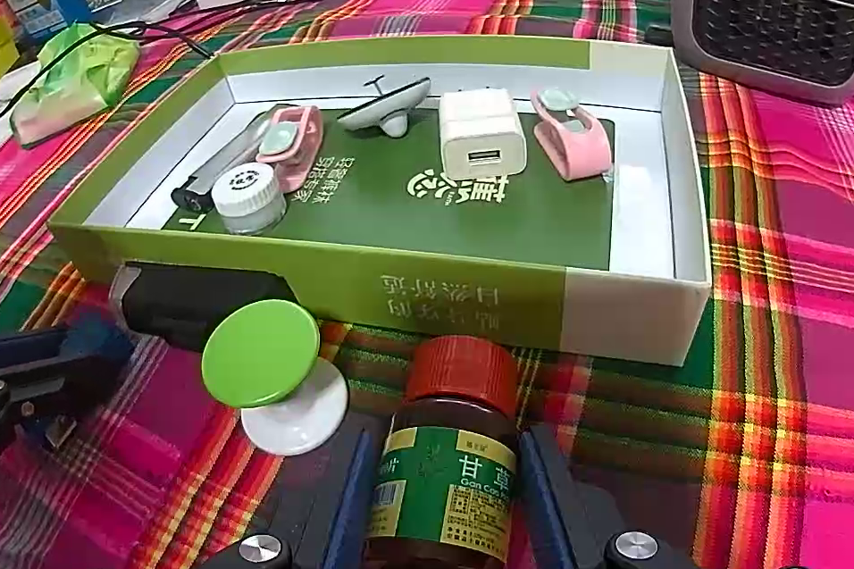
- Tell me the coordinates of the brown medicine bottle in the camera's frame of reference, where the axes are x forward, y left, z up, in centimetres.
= (10.4, 0.0, -4.0)
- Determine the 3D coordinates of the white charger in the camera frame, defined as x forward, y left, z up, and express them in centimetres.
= (20.0, -1.5, 6.4)
